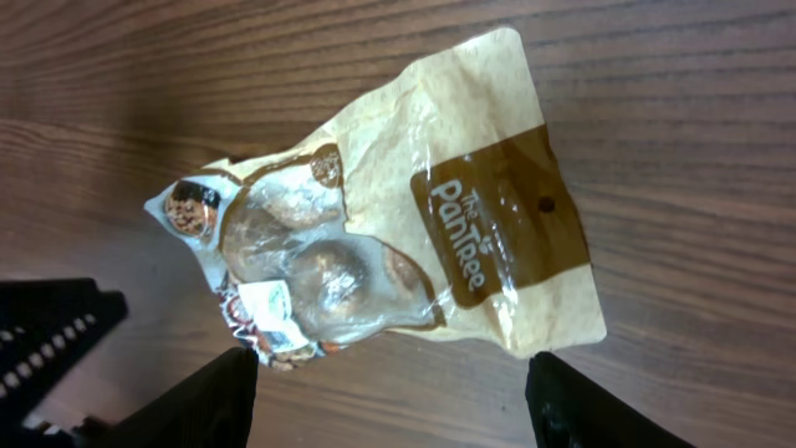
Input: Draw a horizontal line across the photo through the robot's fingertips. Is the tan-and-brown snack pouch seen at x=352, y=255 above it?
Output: yes
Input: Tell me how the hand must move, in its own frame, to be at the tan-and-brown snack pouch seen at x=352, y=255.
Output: 2.0 centimeters left / 2.3 centimeters down / 9.5 centimeters forward
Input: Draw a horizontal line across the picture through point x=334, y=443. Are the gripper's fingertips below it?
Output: no
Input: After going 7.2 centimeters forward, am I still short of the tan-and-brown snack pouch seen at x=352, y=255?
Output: yes
